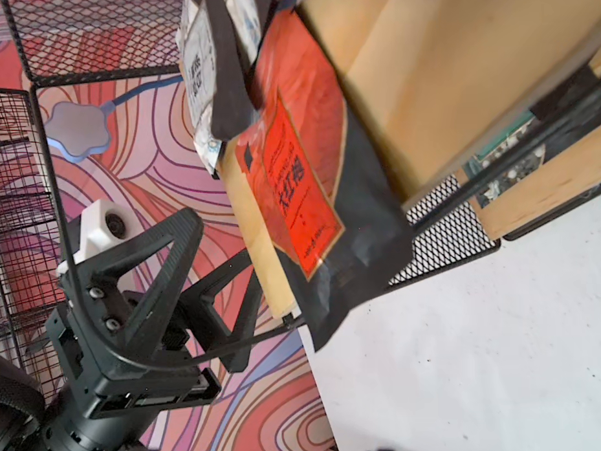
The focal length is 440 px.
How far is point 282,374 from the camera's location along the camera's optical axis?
2.187 ft

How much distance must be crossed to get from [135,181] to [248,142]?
0.532 m

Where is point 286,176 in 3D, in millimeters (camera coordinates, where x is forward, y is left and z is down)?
(158, 6, -16)

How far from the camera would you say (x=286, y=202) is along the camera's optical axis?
163mm

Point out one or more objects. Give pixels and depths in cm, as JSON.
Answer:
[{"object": "red sachet", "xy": [303, 202], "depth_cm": 15.1}]

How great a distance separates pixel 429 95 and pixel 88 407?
205 mm

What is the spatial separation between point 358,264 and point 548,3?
0.077 m

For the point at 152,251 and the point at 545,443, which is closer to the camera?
the point at 152,251

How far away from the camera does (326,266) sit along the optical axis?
0.487 ft

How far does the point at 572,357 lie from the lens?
10.80 inches

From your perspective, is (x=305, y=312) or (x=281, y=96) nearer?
(x=281, y=96)

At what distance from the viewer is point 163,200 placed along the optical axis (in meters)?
0.674

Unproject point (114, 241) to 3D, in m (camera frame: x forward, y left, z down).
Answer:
(0.288, 0.127, 0.010)

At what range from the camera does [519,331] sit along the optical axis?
0.997ft

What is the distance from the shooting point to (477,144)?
0.318ft

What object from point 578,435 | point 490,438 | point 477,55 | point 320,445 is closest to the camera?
point 477,55

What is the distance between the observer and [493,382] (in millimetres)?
335

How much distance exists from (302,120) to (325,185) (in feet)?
0.070
